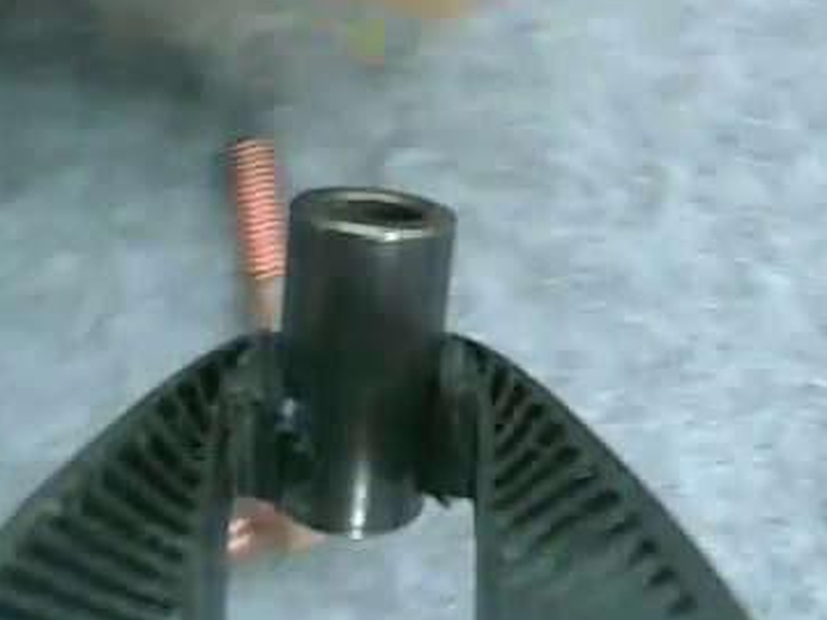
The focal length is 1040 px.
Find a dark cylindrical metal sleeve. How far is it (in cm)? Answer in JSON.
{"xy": [367, 247], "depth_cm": 11.3}
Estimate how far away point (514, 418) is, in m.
0.110
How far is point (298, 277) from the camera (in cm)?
11.7
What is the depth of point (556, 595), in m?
0.085
